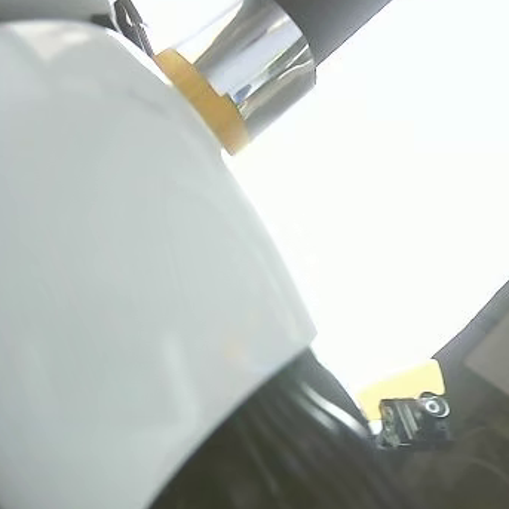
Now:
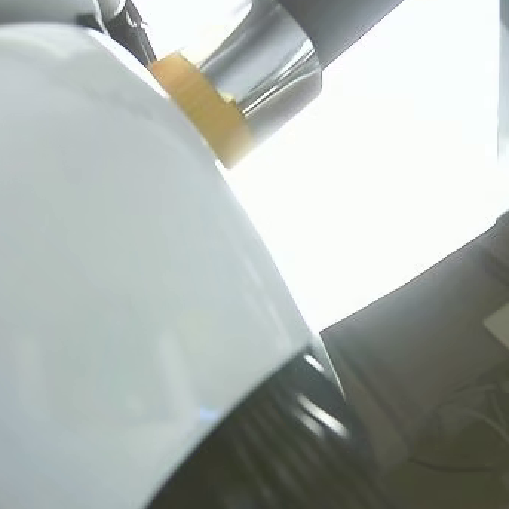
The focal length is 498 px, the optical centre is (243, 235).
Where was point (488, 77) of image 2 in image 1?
out of view
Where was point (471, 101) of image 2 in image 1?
out of view
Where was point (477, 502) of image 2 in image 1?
out of view
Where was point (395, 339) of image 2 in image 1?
hidden
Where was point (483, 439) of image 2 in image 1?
[482, 484]
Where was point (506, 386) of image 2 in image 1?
[493, 423]
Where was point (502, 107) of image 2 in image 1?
out of view
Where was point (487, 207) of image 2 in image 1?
out of view
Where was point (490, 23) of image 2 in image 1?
out of view
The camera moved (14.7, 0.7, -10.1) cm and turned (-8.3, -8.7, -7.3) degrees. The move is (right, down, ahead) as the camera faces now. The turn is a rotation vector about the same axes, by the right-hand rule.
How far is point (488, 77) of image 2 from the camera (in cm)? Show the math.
Match in image 1: out of view, so can't triangulate
Estimated depth ≈ 55.9 cm
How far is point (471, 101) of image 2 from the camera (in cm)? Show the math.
Match in image 1: out of view, so can't triangulate
Estimated depth ≈ 57.5 cm
